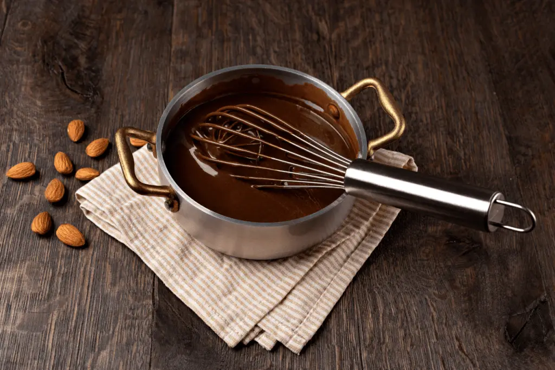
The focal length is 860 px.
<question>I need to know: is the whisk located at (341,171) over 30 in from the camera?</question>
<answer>No</answer>
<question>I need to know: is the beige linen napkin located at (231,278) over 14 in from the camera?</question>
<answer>Yes</answer>
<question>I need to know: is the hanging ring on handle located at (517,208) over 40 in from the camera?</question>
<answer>No</answer>
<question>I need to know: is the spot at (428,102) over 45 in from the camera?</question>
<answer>No</answer>
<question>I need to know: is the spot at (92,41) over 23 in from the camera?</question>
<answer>Yes</answer>
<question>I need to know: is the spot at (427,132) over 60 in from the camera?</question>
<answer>No</answer>
